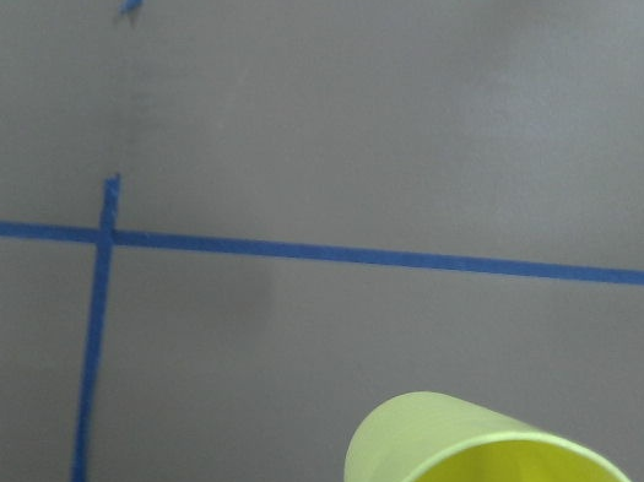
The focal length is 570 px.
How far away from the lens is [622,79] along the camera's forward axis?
0.418 meters

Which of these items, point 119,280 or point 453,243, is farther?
point 453,243

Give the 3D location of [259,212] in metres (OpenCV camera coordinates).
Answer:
(-0.041, -0.019, 0.376)

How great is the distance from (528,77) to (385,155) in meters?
0.120

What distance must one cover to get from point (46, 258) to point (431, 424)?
0.912 feet

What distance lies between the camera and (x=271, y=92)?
391 millimetres

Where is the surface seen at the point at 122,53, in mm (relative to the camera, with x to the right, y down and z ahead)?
(-135, -127, 386)

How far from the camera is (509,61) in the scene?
0.412 meters

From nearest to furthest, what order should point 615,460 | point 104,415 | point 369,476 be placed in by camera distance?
1. point 369,476
2. point 104,415
3. point 615,460

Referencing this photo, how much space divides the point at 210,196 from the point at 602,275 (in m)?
0.270

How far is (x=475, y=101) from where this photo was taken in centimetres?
40.4

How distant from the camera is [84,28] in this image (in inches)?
15.19

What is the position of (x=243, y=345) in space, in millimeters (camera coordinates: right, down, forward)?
(-50, 66, 361)

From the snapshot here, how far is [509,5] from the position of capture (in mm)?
419

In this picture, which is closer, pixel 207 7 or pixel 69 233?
pixel 69 233

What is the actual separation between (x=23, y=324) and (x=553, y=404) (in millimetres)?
341

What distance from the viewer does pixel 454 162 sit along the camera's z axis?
1.295 ft

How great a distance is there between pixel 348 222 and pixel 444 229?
6.5cm

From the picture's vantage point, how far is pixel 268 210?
37.7 centimetres

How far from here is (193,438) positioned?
348mm

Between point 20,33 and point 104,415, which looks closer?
point 104,415

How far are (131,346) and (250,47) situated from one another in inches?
8.49

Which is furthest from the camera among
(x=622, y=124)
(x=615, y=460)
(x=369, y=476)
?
(x=622, y=124)
